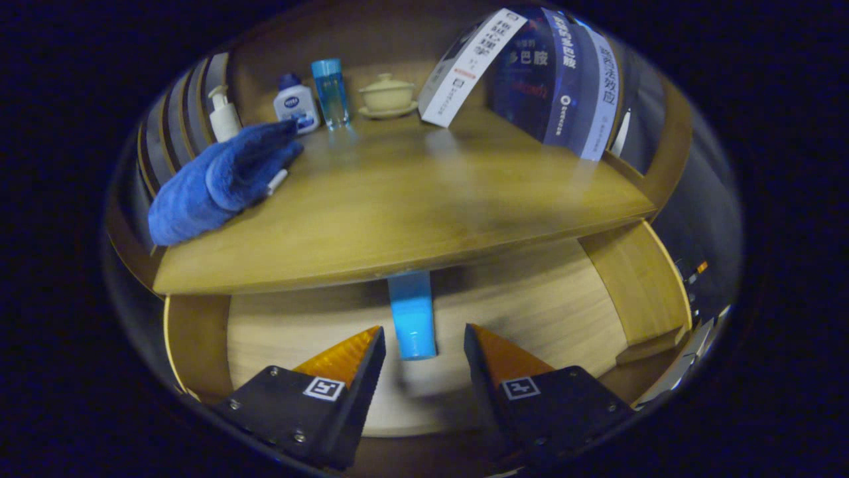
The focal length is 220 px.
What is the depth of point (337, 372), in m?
0.08
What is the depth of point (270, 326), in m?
0.18
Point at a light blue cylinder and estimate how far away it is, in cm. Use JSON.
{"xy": [412, 315], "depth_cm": 17.0}
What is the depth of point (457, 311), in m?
0.20
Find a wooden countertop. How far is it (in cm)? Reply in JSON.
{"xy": [411, 199], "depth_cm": 12.8}
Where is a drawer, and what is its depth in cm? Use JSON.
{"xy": [544, 312], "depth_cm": 18.8}
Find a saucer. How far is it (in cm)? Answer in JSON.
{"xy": [387, 113], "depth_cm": 23.7}
